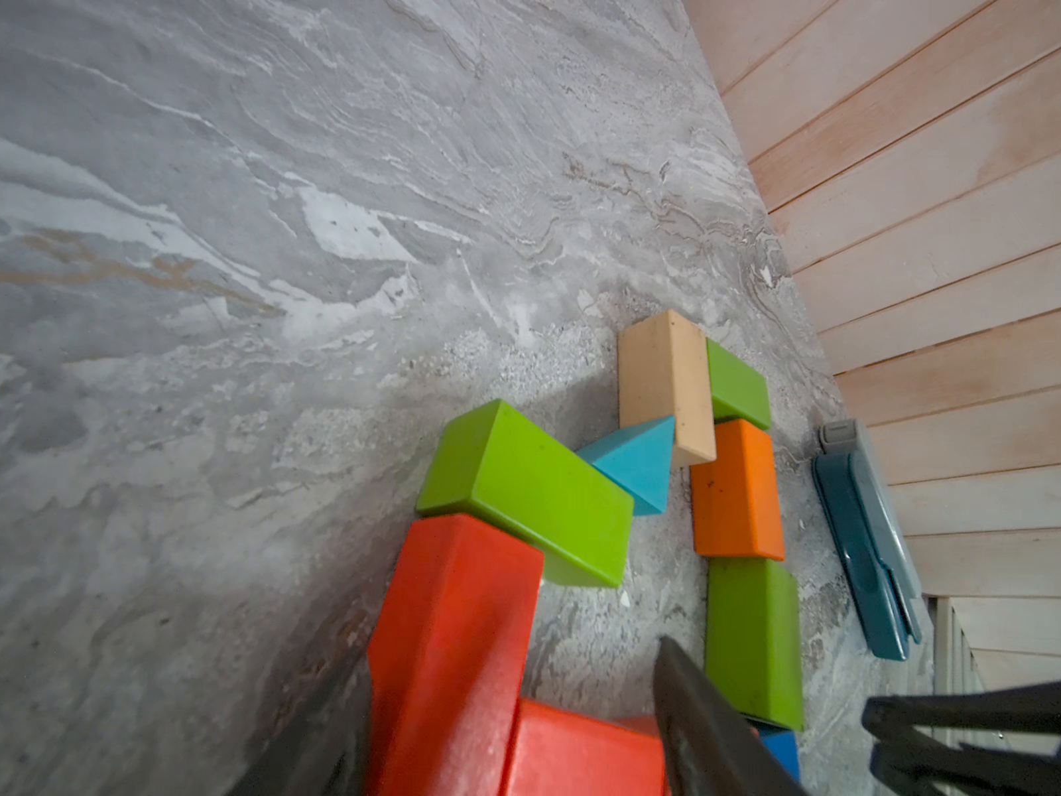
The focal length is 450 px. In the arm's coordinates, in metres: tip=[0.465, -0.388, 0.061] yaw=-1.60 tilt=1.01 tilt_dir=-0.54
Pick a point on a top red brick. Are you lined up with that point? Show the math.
Top red brick: pixel (452, 621)
Going straight down, the gripper lands at: (496, 656)
Gap right in the picture ≈ -0.012 m
Gap up in the picture ≈ 0.007 m
Picture right, in the arm's axes = (cos(yaw), sin(yaw)) = (cos(-1.60), sin(-1.60)) = (-0.029, -1.000)
Picture up, in the arm's axes = (-sin(yaw), cos(yaw)) = (1.000, -0.029)
Move = gap right × picture right + gap up × picture up = -0.012 × (-0.029, -1.000) + 0.007 × (1.000, -0.029) = (0.007, 0.012) m
Target = tip + move = (0.465, -0.388) + (0.007, 0.012) = (0.472, -0.376) m
Distance to move = √(0.007² + 0.012²) = 0.014 m
Lined up (within 0.02 m)? 0.014 < 0.02, so yes
